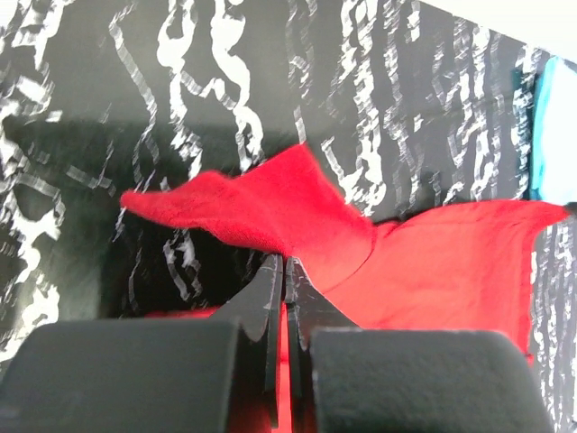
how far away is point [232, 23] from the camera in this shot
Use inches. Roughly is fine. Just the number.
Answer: 10
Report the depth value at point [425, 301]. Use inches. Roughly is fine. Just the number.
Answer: 16
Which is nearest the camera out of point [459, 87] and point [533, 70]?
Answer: point [459, 87]
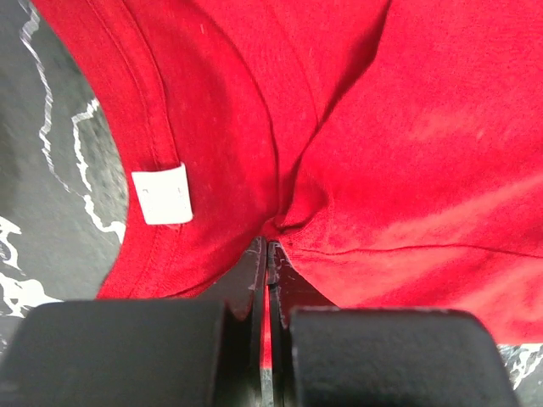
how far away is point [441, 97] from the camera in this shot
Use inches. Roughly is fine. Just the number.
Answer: 5
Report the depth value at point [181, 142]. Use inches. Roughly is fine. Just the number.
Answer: 5
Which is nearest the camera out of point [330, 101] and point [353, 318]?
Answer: point [353, 318]
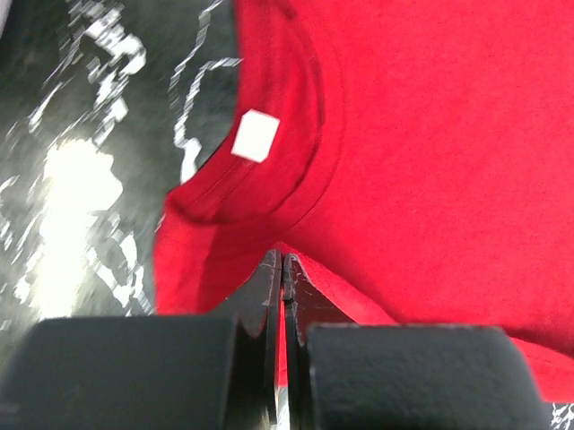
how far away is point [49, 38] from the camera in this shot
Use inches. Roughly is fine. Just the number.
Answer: 7
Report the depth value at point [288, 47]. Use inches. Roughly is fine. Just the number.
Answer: 9
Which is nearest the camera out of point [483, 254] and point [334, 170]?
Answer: point [334, 170]
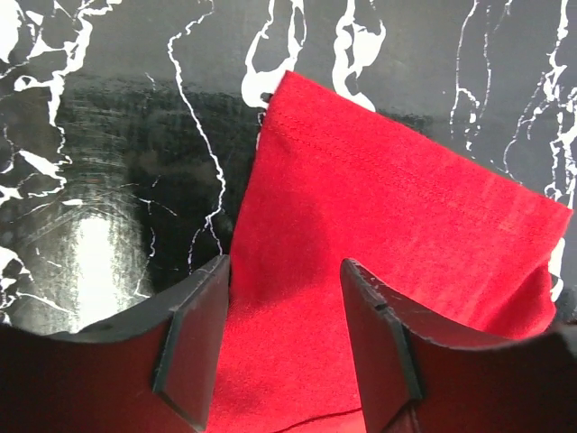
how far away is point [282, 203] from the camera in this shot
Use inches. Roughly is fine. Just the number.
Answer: 6
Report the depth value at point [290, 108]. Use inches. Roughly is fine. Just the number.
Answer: 6
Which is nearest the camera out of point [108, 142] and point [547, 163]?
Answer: point [108, 142]
